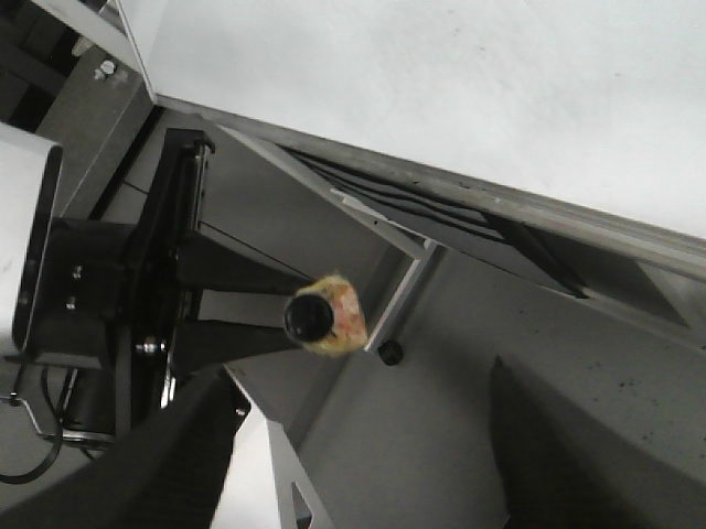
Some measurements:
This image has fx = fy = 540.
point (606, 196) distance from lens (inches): 10.4
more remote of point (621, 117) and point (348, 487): point (348, 487)
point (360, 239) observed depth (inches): 52.1
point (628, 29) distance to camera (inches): 8.7
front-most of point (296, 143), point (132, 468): point (132, 468)
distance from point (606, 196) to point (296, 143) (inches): 12.4
